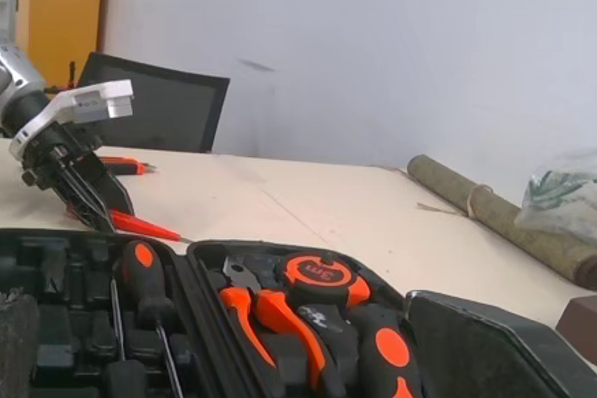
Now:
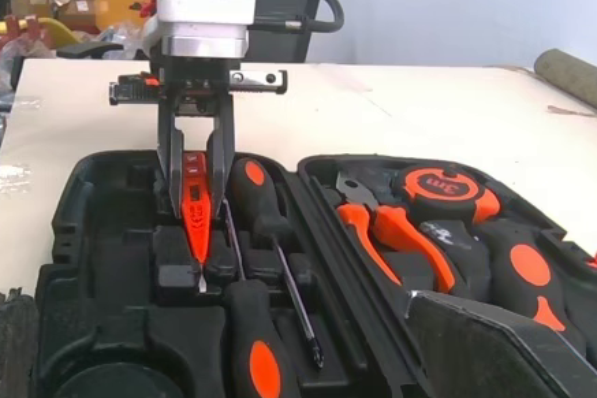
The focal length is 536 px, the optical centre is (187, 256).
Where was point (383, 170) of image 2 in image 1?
[267, 256]
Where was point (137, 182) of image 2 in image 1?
[26, 260]
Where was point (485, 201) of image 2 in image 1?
[357, 288]
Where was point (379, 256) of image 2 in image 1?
[256, 338]
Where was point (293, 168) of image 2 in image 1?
[182, 252]
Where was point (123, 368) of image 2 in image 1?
out of view
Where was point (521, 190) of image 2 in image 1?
[389, 279]
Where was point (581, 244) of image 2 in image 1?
hidden
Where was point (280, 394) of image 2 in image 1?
out of view
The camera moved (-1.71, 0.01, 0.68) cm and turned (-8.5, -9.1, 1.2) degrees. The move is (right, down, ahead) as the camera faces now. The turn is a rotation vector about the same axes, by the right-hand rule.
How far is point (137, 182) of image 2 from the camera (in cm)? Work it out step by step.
Same point in image 1: (26, 260)
Lens distortion: small
Corrected for the turn = (26, 260) rotated by (8.5, 9.1, -1.2) degrees = (114, 183)
Shift in x = 114 - 137 = -23 px
Pixels from centre = 114 - 187 = -73 px
Depth = (focal length × move right - pixels from centre × move ahead) / shift = (536 × (-1.71) - (-73) × 0.68) / (-23) = (-916.56 - (-49.64)) / (-23) = -866.92 / (-23) = 37.7 cm
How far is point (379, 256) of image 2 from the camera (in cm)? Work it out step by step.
Same point in image 1: (256, 338)
Lens distortion: small
Corrected for the turn = (256, 338) rotated by (8.5, 9.1, -1.2) degrees = (345, 257)
Shift in x = 345 - 379 = -34 px
Pixels from centre = 345 - 187 = 158 px
Depth = (focal length × move right - pixels from centre × move ahead) / shift = (536 × (-1.71) - 158 × 0.68) / (-34) = (-916.56 - 107.44) / (-34) = -1024 / (-34) = 30.1 cm
